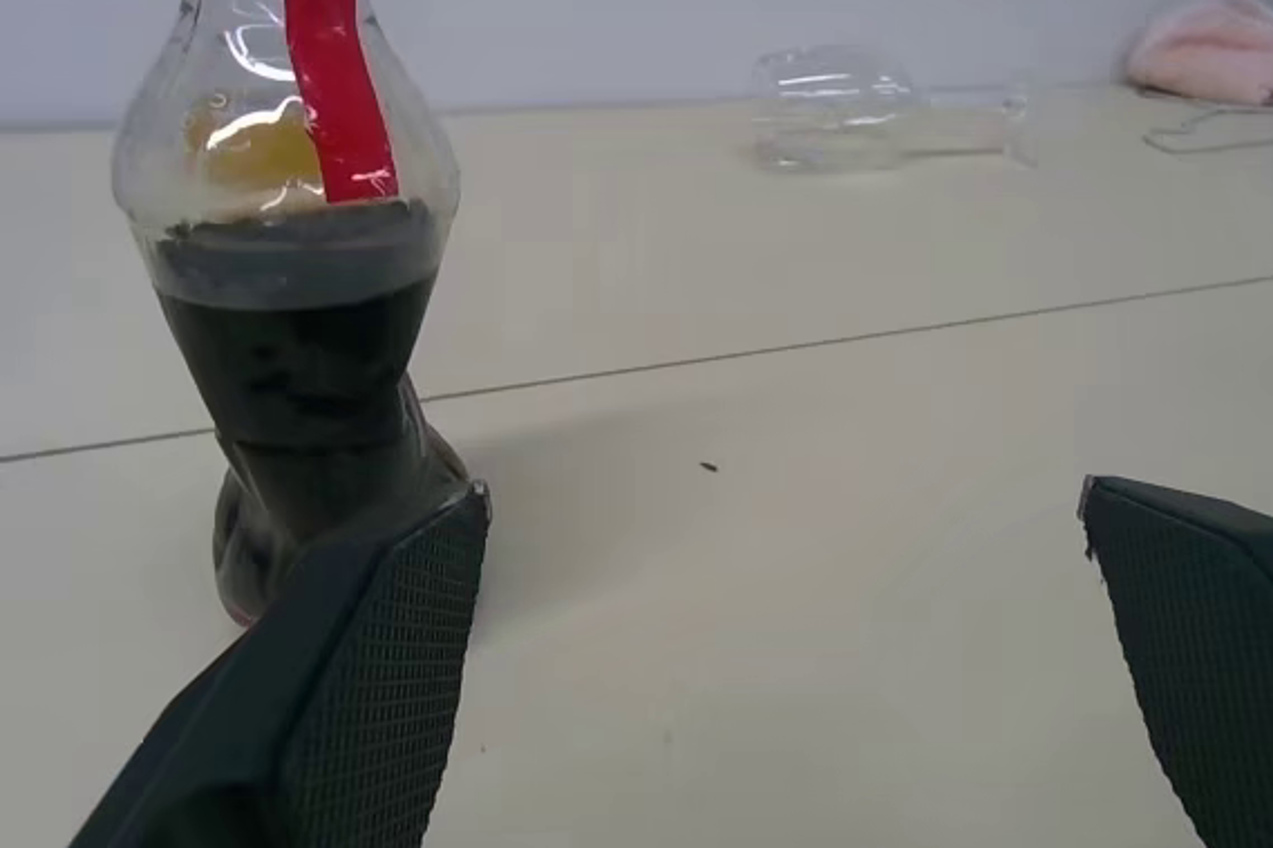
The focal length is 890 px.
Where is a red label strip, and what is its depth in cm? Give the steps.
Pixel: (345, 124)
Edges: (301, 89), (367, 75)
Size in the image = sqrt((367 - 301)**2 + (89 - 75)**2) = 67 px
Physical size ~ 1.0 cm
Distance = focal length * physical size / size in the image = 890 * 1.0 / 67 = 13.3 cm
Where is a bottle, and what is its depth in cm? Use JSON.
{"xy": [285, 168], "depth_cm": 13.0}
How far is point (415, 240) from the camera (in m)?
0.14
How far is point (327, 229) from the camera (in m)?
0.13
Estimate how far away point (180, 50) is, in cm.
12.9
